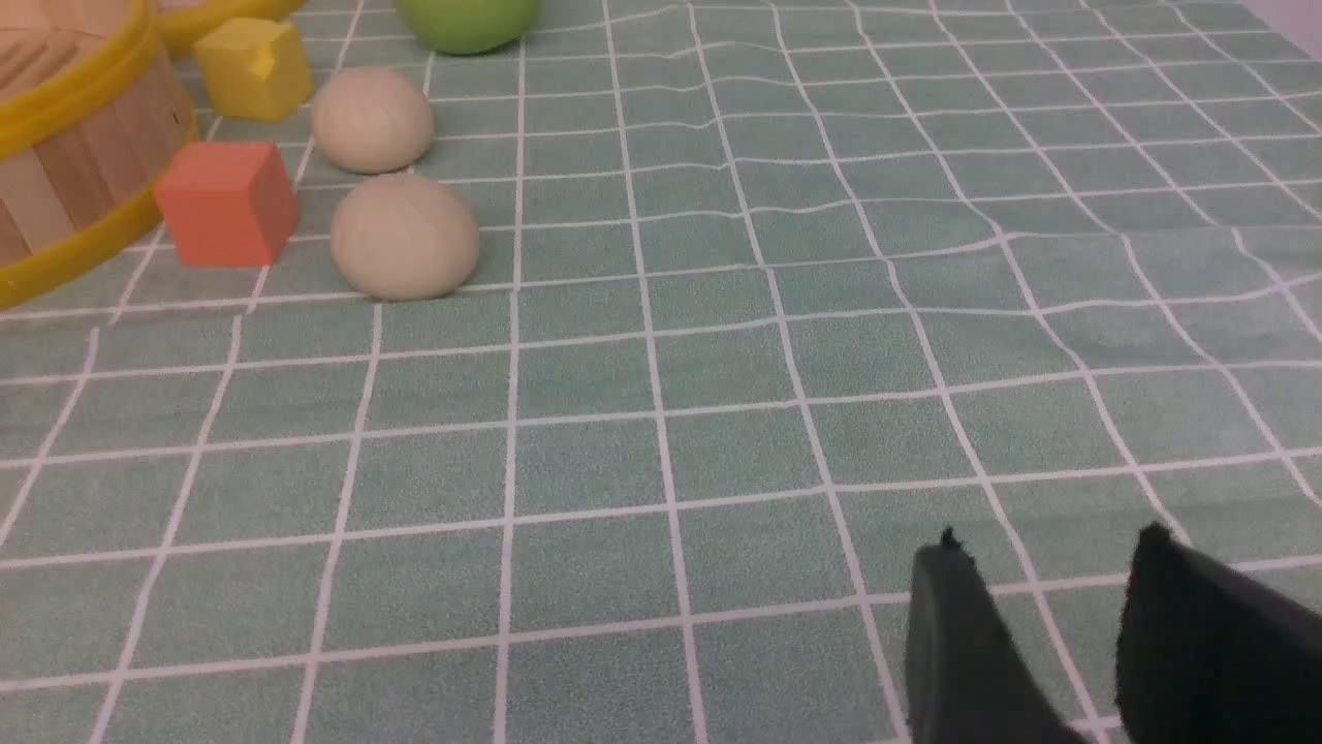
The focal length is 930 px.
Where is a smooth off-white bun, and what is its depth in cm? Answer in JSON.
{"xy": [401, 225], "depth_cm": 33.4}
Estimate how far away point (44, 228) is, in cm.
34.9
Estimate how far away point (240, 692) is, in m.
0.239
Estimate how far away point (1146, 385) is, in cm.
31.0
